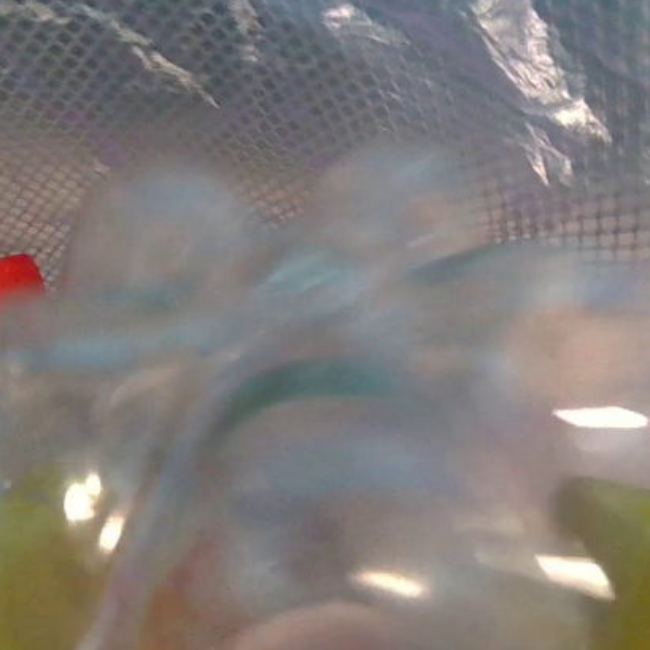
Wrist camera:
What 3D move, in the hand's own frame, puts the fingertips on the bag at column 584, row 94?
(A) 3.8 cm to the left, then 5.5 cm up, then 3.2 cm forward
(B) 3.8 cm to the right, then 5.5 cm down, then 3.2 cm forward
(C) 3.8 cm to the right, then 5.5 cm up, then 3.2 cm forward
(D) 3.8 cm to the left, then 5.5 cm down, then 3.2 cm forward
C
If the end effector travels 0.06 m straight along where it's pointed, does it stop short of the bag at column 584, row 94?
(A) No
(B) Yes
A
